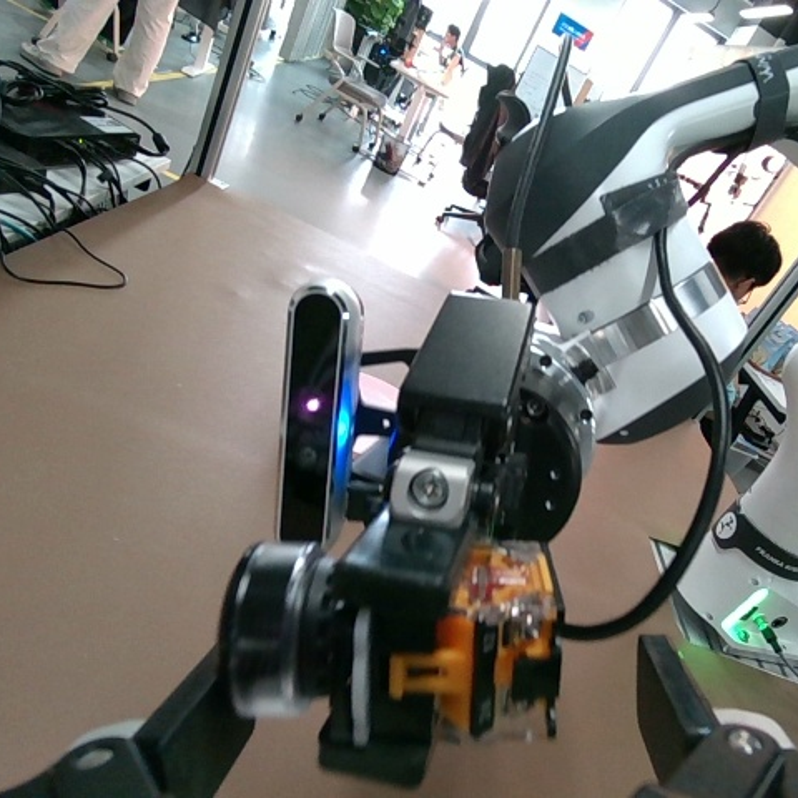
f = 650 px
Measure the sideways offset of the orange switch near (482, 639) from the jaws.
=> 0.9 centimetres to the right
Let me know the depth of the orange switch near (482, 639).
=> 14.4 centimetres
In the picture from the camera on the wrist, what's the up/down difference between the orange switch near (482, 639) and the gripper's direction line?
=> 1.2 centimetres up
